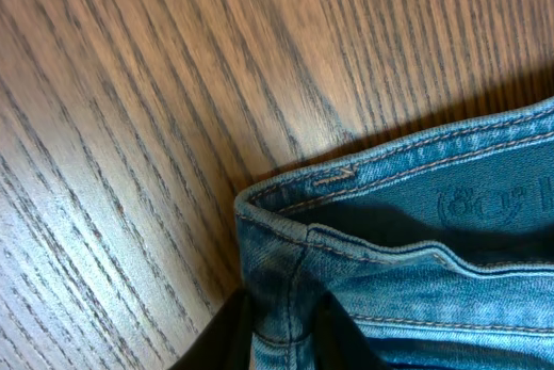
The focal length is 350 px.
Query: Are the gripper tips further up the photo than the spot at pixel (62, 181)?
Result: No.
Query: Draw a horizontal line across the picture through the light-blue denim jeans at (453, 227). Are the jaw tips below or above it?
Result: The jaw tips appear below the light-blue denim jeans at (453, 227) in the picture.
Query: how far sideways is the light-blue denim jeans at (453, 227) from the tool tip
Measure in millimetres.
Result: For the light-blue denim jeans at (453, 227): 48 millimetres to the right.
